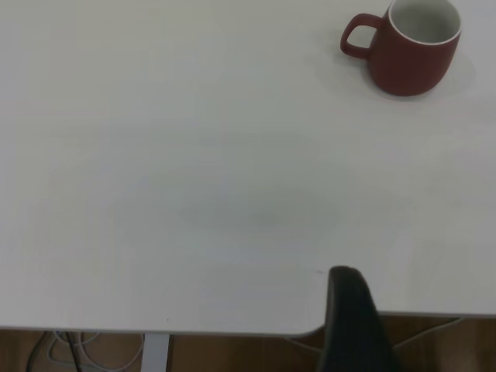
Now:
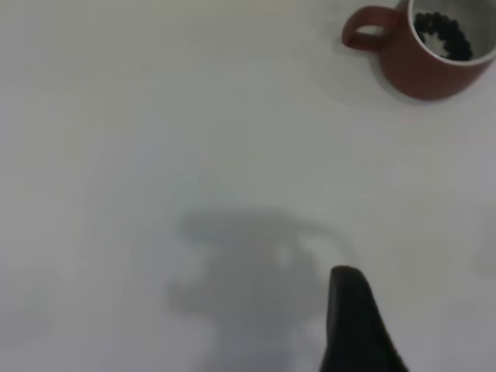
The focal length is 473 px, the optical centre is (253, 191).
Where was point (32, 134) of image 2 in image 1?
[91, 87]
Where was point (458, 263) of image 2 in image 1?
[428, 216]
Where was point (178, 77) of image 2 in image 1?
[213, 64]
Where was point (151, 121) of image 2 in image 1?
[187, 89]
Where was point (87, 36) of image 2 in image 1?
[149, 32]
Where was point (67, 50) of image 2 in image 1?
[132, 38]
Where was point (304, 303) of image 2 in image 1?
[295, 232]
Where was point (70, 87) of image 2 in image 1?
[129, 61]
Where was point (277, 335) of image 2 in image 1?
[269, 255]
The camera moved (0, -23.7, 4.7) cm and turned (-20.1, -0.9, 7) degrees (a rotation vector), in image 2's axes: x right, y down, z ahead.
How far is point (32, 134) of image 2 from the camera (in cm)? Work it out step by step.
Match in image 1: (91, 87)
Lens distortion: small
Corrected for the turn = (91, 87) rotated by (20.1, 0.9, -7) degrees = (52, -84)
Disparity in y = -84 − 134 = -218 px
Pixels from centre = -84 − 191 = -275 px
Depth = (focal length × move down − pixels from centre × move ahead) ÷ disparity = (473 × (-23.7) − (-275) × 4.7) ÷ (-218) = (-11210.1 − (-1292.5)) ÷ (-218) = -9917.6 ÷ (-218) = 45.5 cm
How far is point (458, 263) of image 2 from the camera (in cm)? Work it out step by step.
Match in image 1: (428, 216)
Lens distortion: small
Corrected for the turn = (428, 216) rotated by (20.1, 0.9, -7) degrees = (437, 22)
Disparity in y = 22 − 263 = -241 px
Pixels from centre = 22 − 191 = -169 px
Depth = (focal length × move down − pixels from centre × move ahead) ÷ disparity = (473 × (-23.7) − (-169) × 4.7) ÷ (-241) = (-11210.1 − (-794.3)) ÷ (-241) = -10415.8 ÷ (-241) = 43.2 cm
